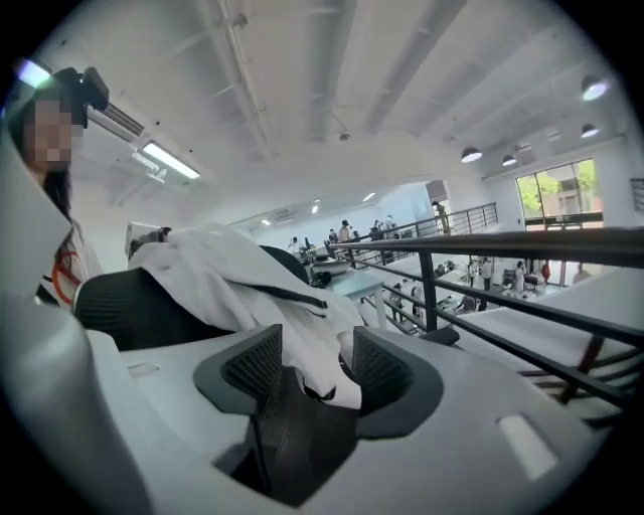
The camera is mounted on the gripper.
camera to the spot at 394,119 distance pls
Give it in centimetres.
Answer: It's about 278.9 centimetres away.
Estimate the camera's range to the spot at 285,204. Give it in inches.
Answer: Estimated at 140.7 inches.
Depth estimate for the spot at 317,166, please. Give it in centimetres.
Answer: 346.5 centimetres.
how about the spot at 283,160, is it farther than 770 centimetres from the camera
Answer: Nope
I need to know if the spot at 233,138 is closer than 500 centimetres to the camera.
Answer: Yep
